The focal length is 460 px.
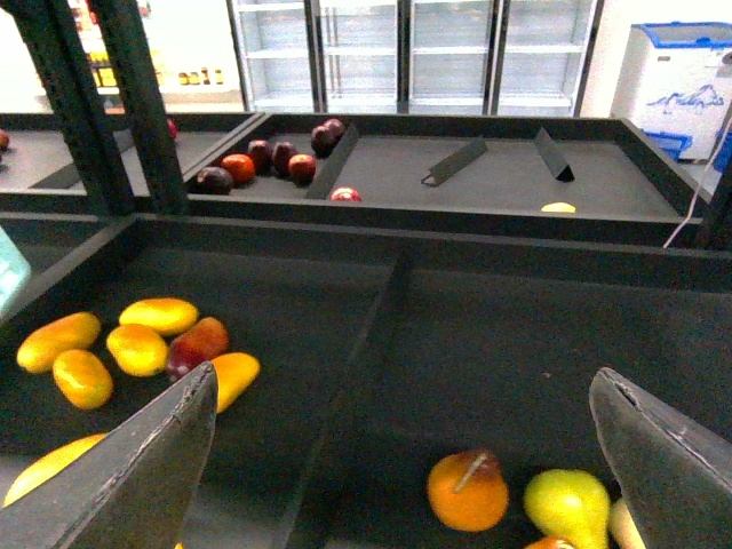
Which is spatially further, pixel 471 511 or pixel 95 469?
pixel 471 511

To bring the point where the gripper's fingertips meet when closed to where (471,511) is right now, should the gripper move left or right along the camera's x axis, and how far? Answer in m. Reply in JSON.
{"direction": "right", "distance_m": 0.092}

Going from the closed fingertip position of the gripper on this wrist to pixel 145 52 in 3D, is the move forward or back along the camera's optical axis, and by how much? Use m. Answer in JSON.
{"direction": "forward", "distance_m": 0.698}

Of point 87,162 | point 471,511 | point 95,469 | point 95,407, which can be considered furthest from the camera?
point 87,162

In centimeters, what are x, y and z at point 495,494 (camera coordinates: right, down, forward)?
(12.5, 20.7, 43.6)

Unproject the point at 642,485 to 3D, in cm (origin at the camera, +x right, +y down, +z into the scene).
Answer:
(5.1, 3.8, 8.3)

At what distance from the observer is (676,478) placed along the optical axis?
0.247 feet

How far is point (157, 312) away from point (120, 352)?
93 millimetres

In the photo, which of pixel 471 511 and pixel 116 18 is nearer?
pixel 471 511

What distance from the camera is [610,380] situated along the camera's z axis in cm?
9.3

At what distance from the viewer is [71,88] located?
2.686 feet

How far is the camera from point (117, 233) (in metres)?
0.89

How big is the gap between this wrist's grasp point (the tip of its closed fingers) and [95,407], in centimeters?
63.2

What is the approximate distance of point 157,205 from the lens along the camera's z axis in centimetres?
94.0

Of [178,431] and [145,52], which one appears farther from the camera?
[145,52]

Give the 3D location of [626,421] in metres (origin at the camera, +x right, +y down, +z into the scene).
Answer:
(0.050, 0.027, 0.087)

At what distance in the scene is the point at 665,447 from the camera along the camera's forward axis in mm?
77

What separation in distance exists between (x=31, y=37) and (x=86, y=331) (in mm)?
509

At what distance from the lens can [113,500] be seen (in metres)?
0.07

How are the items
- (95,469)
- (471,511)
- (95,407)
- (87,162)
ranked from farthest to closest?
1. (87,162)
2. (95,407)
3. (471,511)
4. (95,469)

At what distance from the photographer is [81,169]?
913 millimetres

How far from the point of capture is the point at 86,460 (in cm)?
6.8

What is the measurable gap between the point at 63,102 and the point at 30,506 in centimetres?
97.8

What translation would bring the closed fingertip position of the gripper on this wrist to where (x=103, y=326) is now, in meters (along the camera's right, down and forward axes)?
(-0.446, 0.056, 0.655)

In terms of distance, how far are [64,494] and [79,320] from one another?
75.8 centimetres
